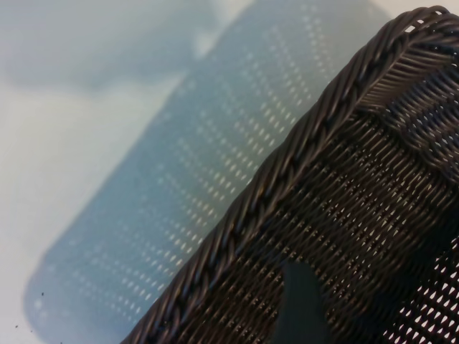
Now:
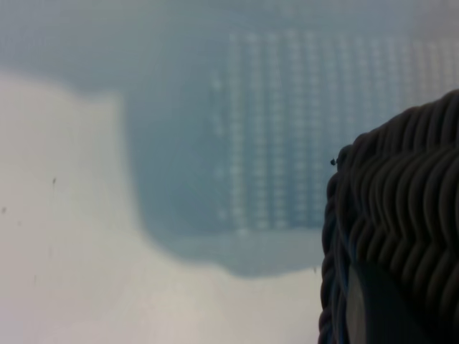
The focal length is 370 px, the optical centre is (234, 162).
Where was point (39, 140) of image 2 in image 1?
[2, 263]
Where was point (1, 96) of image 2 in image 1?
out of view
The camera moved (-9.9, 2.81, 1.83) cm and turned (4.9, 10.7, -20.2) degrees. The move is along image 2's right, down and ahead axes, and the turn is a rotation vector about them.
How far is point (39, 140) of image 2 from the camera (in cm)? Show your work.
Match in image 1: (2, 263)
Lens distortion: small
Corrected for the turn = (2, 263) rotated by (-4.9, -10.7, 20.2) degrees = (-146, 200)
Disparity in x = -146 - 39 = -185 px
Pixels from centre = -146 - 234 = -380 px
Depth = (focal length × move right - pixels from centre × move ahead) / disparity = (370 × (-9.9) - (-380) × 1.83) / (-185) = (-3663 - (-695.4)) / (-185) = -2967.6 / (-185) = 16.0 cm
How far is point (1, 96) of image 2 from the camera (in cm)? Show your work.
Match in image 1: out of view, so can't triangulate
Depth by eye ≈ 15.6 cm
